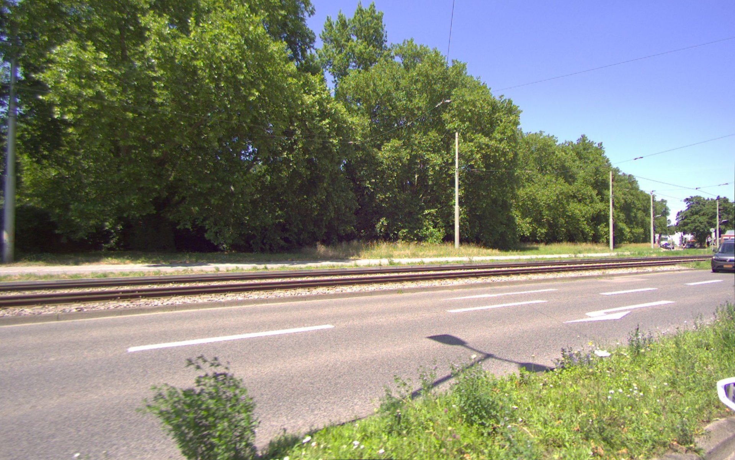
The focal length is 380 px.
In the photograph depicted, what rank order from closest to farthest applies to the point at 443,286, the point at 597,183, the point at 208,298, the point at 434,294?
the point at 208,298 < the point at 434,294 < the point at 443,286 < the point at 597,183

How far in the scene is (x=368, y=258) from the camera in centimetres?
2292

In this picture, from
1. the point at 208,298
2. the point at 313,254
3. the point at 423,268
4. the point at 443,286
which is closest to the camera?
the point at 208,298

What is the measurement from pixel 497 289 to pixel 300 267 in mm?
8796

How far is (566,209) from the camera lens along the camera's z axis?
203 ft

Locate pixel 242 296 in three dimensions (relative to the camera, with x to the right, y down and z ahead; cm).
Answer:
(-326, 156, 960)

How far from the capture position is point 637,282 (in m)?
14.0

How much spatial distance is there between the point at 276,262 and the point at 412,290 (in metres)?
9.64

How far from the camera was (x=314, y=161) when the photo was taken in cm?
2687

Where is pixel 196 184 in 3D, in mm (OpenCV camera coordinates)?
(-9919, -2652, 21453)

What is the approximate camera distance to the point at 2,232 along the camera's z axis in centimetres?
1665

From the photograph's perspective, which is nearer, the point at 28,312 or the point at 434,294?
the point at 28,312

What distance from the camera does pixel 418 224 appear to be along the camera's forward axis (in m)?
37.5

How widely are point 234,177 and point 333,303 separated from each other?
13.0 m

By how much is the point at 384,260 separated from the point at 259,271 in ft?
24.1

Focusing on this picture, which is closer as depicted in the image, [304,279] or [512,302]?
[512,302]

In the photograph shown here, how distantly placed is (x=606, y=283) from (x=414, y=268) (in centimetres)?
754

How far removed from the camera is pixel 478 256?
2683cm

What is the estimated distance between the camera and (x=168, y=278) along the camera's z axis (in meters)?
13.4

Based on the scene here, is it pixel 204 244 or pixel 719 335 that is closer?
pixel 719 335

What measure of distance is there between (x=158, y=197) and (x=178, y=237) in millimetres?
10884

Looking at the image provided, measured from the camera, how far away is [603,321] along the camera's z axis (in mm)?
7036

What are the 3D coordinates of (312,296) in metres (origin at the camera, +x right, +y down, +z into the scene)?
(-1.54, 1.62, 9.99)
